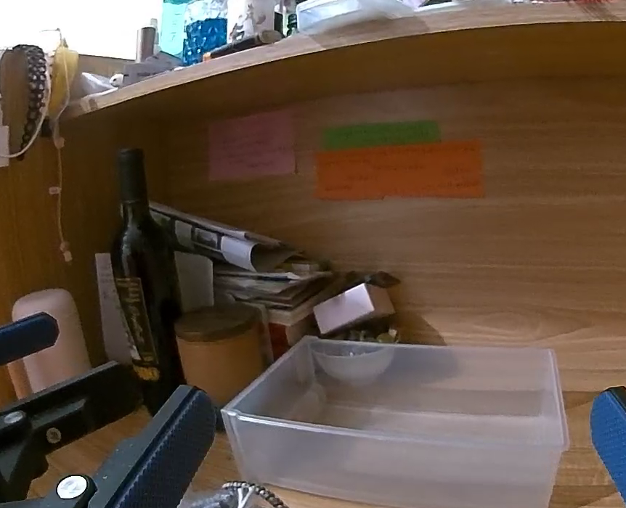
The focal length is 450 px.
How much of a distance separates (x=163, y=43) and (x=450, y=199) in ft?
1.287

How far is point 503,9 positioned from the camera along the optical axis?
0.231 m

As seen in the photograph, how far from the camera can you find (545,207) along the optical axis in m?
0.433

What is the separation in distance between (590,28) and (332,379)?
401 millimetres

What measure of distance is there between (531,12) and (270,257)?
387mm

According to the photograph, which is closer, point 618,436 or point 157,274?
point 618,436

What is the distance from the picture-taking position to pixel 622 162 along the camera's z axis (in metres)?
0.380

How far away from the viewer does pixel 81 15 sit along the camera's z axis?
79.0cm

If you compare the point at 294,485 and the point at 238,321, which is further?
the point at 238,321

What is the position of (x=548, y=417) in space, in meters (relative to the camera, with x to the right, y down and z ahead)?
(0.191, 0.138, 0.318)

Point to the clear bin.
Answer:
[407,426]

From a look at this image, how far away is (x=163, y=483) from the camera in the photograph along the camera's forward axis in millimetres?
82

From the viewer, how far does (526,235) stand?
0.449 metres

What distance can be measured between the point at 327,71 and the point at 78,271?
0.381 meters

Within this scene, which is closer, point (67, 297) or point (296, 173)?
point (67, 297)

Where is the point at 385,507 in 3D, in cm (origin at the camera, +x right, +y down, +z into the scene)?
(4.7, 19.2, 29.8)

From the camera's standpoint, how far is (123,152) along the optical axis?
1.394 ft

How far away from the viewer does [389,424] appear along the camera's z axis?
41.3cm
